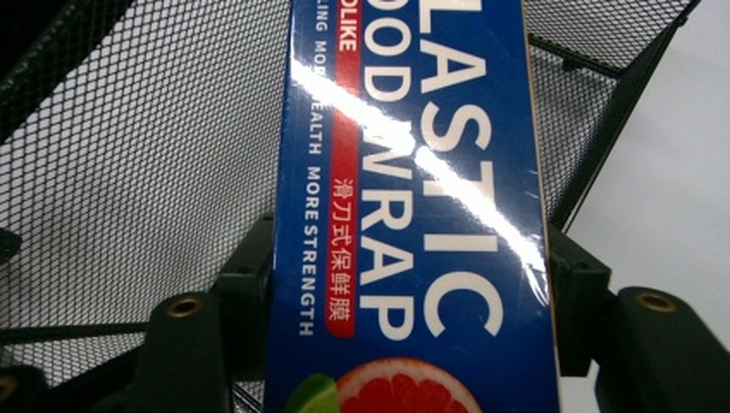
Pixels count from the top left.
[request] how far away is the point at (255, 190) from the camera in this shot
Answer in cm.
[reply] 26.7 centimetres
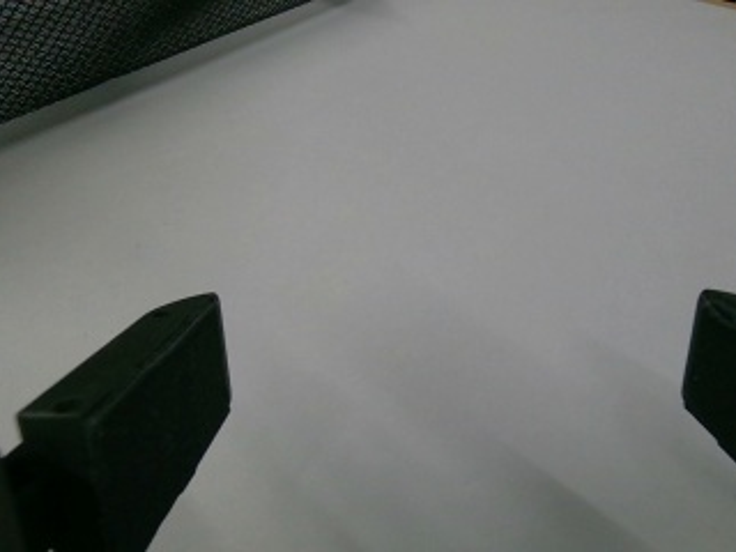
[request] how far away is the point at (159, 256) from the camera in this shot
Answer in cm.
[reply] 18.6 centimetres
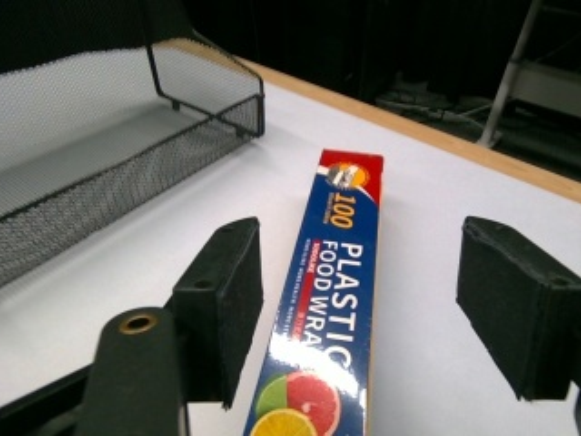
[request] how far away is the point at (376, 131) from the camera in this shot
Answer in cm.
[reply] 46.8 centimetres
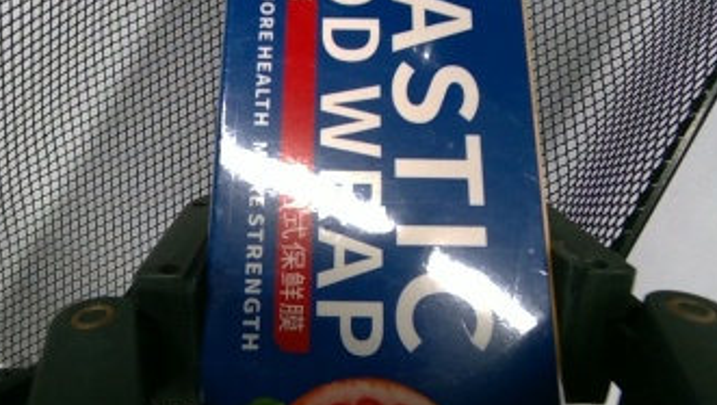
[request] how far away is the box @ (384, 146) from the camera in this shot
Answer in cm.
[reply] 6.4 centimetres
